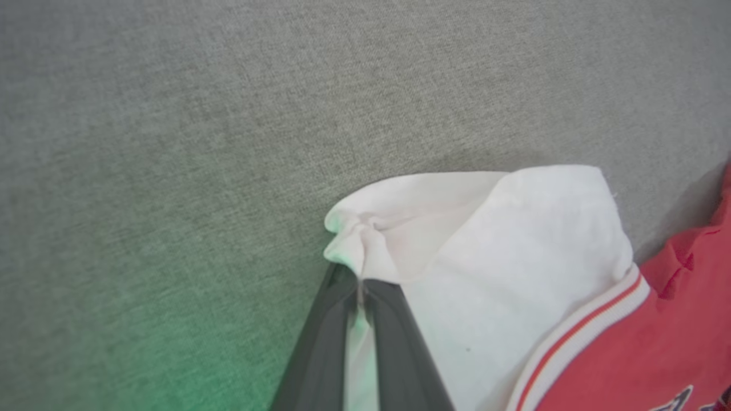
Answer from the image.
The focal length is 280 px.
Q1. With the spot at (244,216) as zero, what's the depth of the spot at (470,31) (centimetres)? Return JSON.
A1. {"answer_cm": 3.5}

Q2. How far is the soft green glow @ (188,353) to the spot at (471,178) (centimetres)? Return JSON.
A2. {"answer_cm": 13.6}

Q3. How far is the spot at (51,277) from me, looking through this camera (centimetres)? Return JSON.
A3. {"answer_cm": 9.1}

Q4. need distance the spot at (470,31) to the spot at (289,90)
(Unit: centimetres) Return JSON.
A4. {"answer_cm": 9.9}

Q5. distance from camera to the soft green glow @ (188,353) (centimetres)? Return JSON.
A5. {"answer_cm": 10.1}

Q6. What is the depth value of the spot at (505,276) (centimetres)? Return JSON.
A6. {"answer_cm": 13.1}

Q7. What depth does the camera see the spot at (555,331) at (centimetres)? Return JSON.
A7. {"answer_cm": 13.6}

